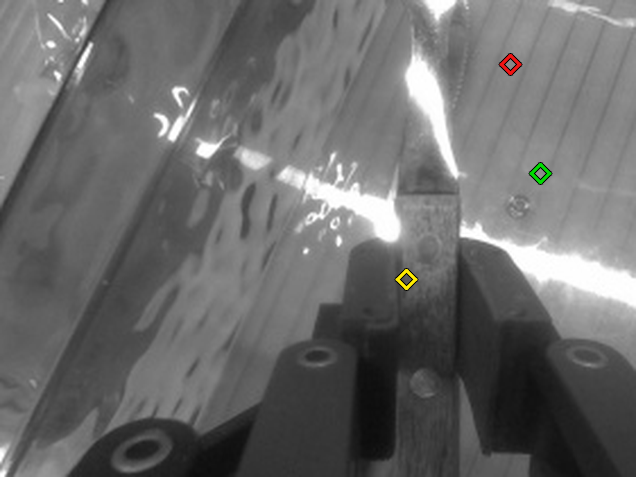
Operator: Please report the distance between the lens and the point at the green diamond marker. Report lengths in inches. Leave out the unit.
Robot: 6
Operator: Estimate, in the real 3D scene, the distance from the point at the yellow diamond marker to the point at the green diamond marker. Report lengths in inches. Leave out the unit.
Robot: 4
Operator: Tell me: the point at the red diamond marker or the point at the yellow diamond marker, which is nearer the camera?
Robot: point at the yellow diamond marker
